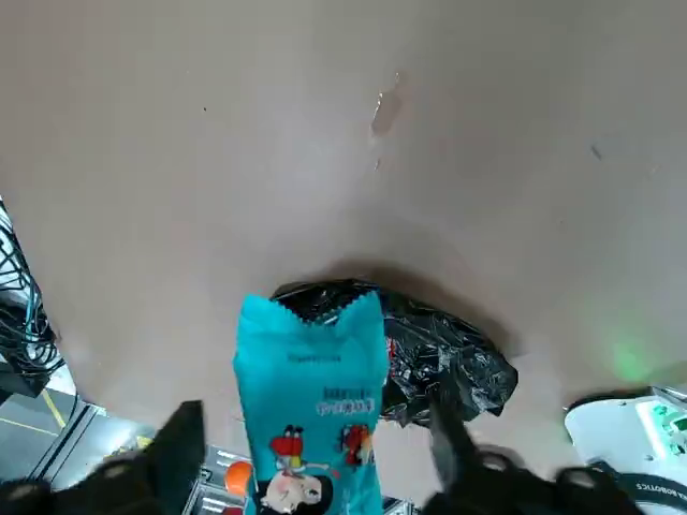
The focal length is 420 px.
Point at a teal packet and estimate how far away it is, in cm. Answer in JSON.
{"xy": [311, 378], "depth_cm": 20.9}
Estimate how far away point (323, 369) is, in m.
0.210
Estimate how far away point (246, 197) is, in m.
0.514
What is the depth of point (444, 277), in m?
0.543
